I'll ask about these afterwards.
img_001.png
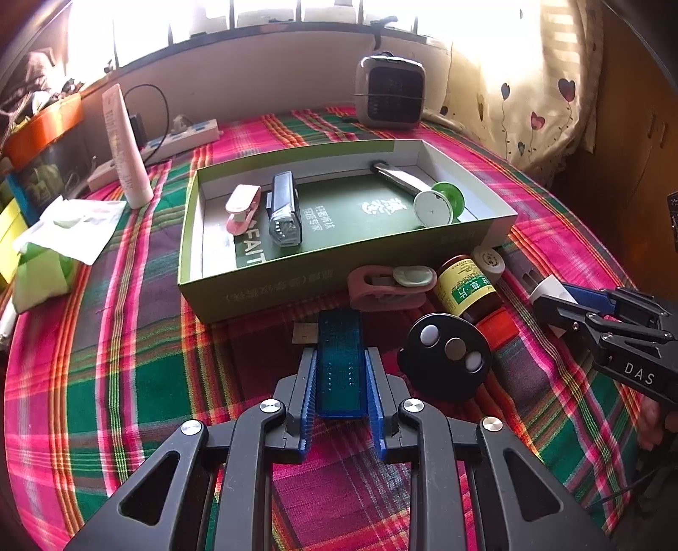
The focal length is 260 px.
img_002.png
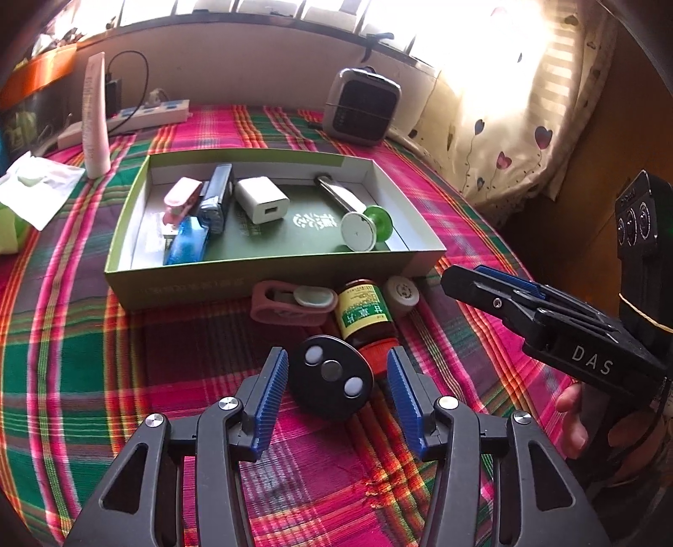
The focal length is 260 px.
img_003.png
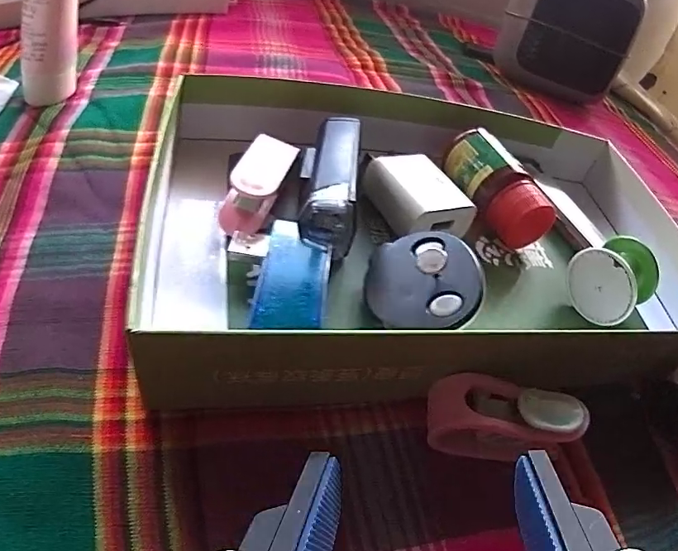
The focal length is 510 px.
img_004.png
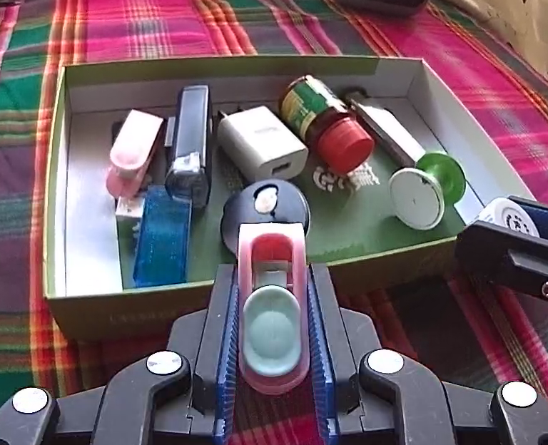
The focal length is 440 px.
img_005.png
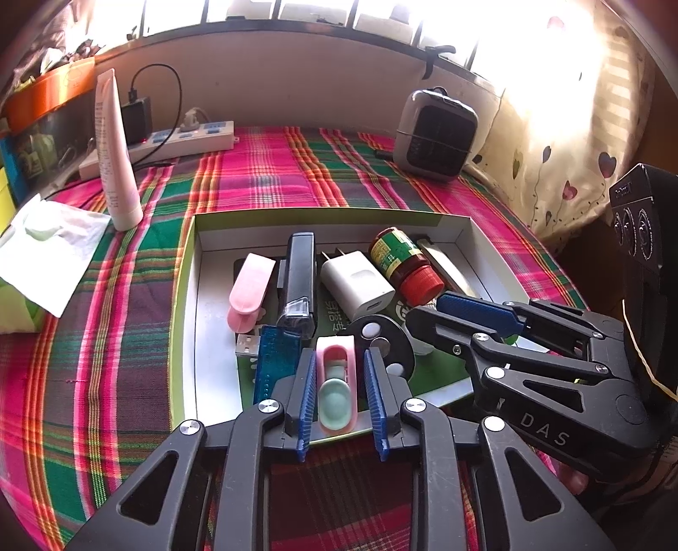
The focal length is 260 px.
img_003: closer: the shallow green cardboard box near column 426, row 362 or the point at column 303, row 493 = point at column 303, row 493
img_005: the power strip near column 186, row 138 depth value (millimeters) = 269
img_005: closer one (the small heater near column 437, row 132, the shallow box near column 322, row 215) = shallow box
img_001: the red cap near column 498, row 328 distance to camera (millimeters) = 115
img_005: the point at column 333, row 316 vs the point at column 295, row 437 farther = point at column 333, row 316
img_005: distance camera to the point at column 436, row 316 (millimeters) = 128
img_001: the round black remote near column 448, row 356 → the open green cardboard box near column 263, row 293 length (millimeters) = 99
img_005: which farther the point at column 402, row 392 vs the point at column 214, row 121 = point at column 214, row 121
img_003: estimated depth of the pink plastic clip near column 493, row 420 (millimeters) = 135
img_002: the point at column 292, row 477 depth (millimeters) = 102
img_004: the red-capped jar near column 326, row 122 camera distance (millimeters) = 232
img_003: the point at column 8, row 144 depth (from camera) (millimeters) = 214
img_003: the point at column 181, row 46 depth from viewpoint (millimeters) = 314
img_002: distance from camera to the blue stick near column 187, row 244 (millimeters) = 147
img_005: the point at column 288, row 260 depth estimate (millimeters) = 157
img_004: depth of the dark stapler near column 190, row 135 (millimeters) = 208
